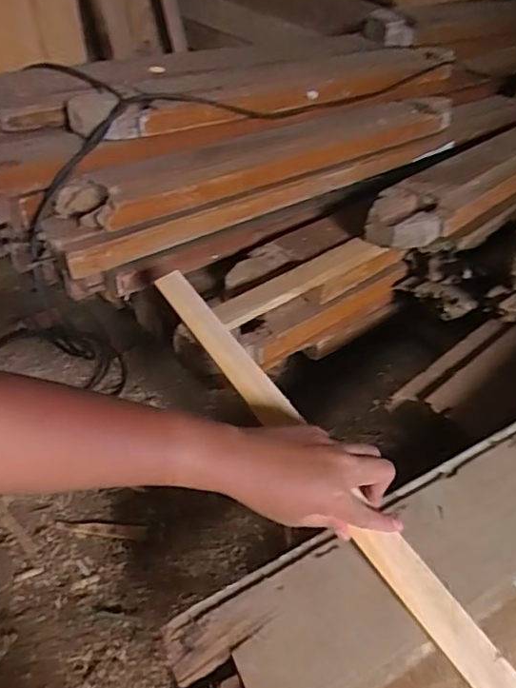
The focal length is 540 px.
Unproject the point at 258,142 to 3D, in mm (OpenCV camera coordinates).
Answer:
(1, -339, 911)

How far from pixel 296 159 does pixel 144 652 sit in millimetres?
720

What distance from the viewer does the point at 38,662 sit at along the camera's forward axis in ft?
2.006

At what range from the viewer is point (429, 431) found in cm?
84.4

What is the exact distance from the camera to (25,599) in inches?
26.43

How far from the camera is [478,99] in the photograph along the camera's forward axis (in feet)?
4.046

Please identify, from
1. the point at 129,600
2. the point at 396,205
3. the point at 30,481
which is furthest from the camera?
the point at 396,205

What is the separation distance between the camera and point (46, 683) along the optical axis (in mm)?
596

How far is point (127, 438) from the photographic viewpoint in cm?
44.2

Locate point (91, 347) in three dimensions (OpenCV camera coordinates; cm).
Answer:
(-29.5, 0.6, 97.8)

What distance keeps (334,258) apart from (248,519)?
38.9cm

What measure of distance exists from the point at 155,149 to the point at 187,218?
14.8 cm

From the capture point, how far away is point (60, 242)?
717 mm

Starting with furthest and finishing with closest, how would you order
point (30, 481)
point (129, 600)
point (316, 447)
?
point (129, 600) → point (316, 447) → point (30, 481)

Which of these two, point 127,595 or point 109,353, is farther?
point 109,353

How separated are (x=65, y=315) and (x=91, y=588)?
20.20 inches

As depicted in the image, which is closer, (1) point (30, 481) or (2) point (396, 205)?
(1) point (30, 481)

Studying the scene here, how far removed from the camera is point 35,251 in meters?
0.780

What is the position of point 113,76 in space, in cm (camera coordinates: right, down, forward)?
(-23.5, -43.8, 89.4)

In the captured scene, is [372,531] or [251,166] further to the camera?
[251,166]

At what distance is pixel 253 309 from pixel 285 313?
0.402 feet

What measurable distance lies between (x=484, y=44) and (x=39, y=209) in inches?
46.02

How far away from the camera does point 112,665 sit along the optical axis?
0.616 metres
